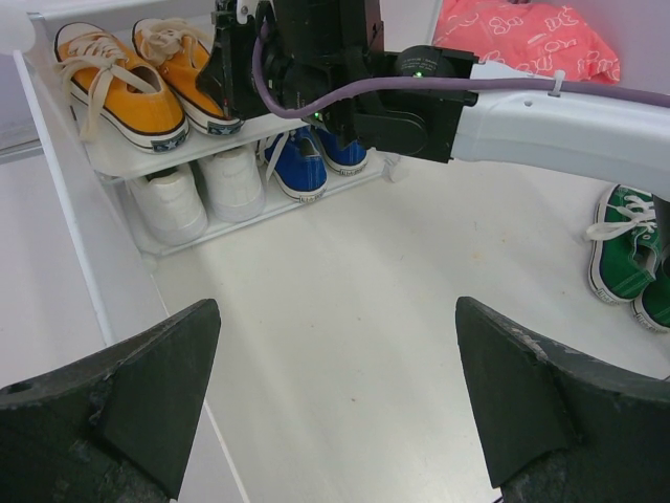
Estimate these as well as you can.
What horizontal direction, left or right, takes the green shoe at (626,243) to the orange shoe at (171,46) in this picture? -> Left.
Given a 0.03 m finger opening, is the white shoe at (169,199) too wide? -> Yes.
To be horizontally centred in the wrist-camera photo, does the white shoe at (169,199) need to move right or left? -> Right.
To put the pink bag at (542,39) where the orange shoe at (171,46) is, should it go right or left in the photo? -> Left.
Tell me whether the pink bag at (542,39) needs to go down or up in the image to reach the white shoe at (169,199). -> Down.
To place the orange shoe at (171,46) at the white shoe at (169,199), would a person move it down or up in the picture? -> Down.
